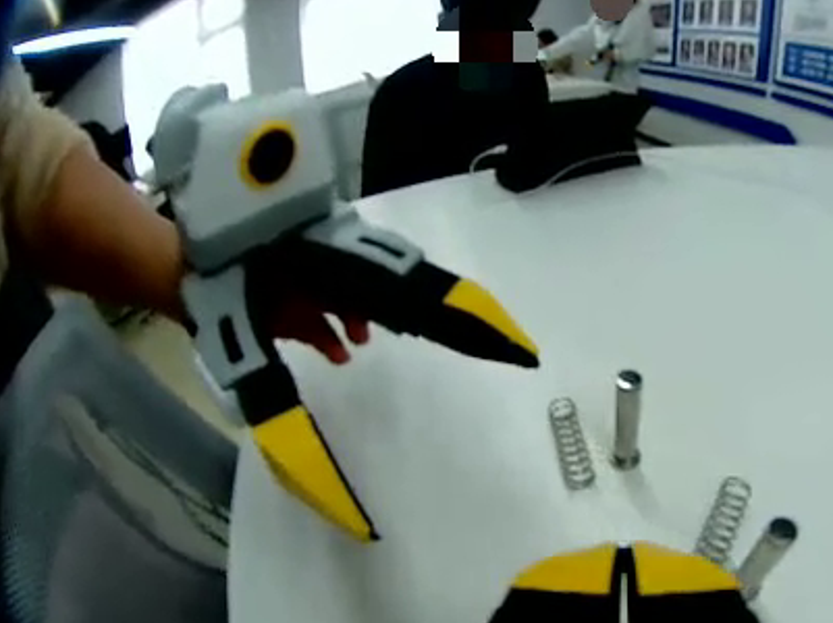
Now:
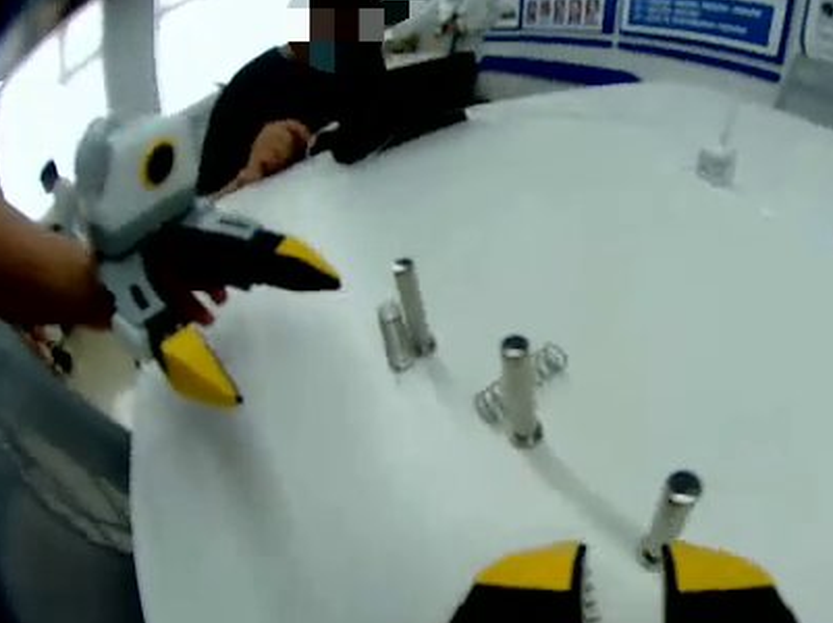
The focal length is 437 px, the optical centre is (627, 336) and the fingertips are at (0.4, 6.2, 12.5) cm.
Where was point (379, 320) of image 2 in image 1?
[549, 412]
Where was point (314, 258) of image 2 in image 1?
[502, 320]
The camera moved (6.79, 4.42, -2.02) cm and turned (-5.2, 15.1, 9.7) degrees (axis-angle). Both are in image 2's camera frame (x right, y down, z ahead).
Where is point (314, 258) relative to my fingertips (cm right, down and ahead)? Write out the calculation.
Same point in image 1: (502, 320)
Lens distortion: too large to triangulate
Estimated depth ≈ 20.1 cm
Right of the camera ≈ -17.9 cm
Down from the camera ≈ -4.5 cm
From the fingertips = (right, down, depth) − fingertips = (-17.9, -4.5, 20.1) − (0.4, 6.2, 12.5) = (-18.3, -10.7, 7.6) cm
Is that point where the fingertips would close? no
